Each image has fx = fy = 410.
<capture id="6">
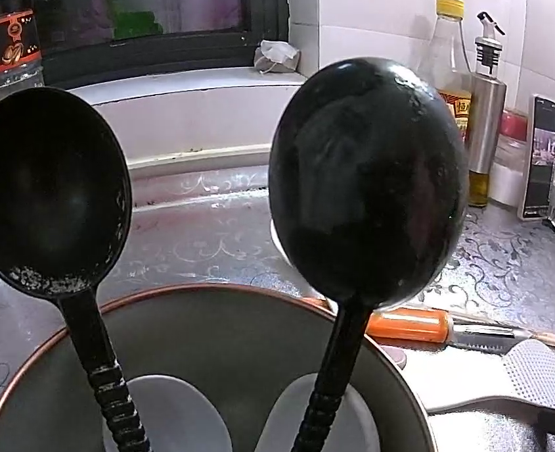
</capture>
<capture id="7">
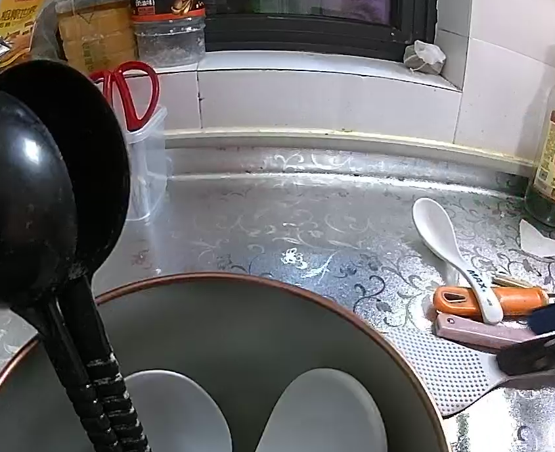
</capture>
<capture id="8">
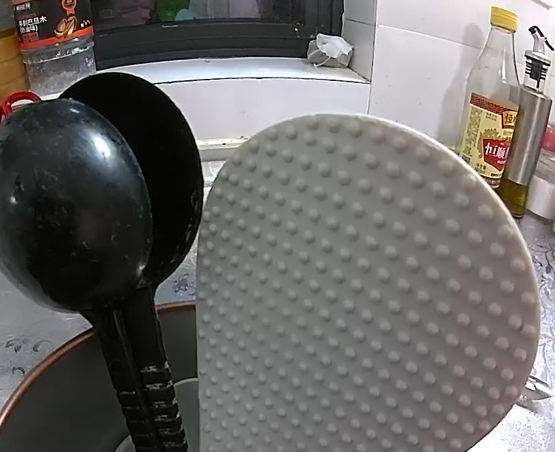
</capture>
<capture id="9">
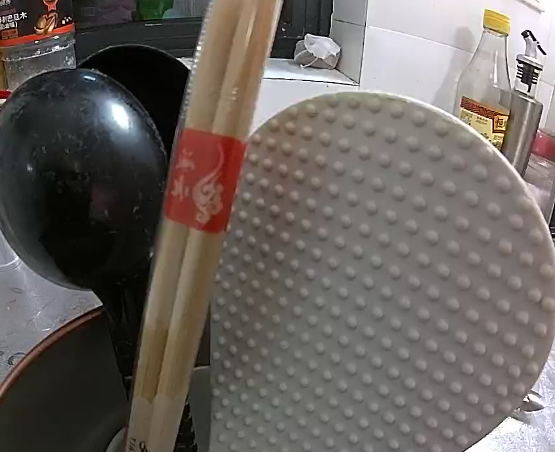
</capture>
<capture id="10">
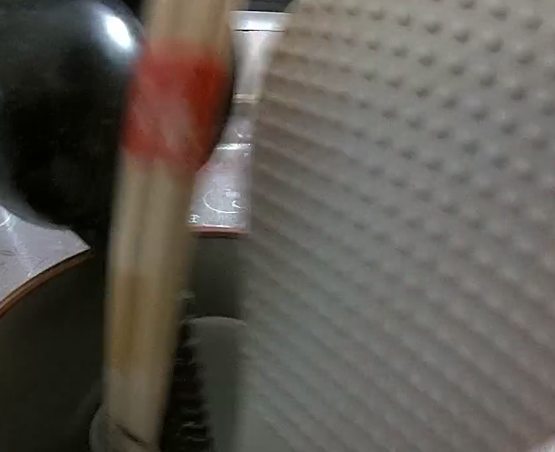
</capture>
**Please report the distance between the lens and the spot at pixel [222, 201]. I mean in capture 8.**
The spot at pixel [222, 201] sits 68 mm from the camera.

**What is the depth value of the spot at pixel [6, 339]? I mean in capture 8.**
The depth at the spot at pixel [6, 339] is 237 mm.

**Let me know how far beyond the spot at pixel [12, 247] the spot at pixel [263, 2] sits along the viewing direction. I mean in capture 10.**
Relative to the camera, the spot at pixel [263, 2] is deeper than the spot at pixel [12, 247] by 161 mm.

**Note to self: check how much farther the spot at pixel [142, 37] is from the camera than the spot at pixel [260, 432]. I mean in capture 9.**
From the viewpoint, the spot at pixel [142, 37] is farther than the spot at pixel [260, 432] by approximately 355 mm.

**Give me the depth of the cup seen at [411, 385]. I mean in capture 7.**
From where the picture was taken, the cup seen at [411, 385] is about 92 mm away.

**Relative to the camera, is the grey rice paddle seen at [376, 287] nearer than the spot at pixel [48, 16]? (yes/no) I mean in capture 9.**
Yes.

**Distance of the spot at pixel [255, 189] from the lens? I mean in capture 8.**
The spot at pixel [255, 189] sits 65 mm from the camera.

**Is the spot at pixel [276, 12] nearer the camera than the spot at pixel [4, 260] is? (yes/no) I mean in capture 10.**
No.

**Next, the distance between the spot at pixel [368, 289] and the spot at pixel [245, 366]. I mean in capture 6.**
The spot at pixel [368, 289] and the spot at pixel [245, 366] are 64 mm apart.

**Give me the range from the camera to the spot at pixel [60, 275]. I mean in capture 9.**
The range from the camera to the spot at pixel [60, 275] is 61 mm.

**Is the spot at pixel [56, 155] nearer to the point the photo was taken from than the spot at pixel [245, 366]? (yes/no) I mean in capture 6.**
Yes.

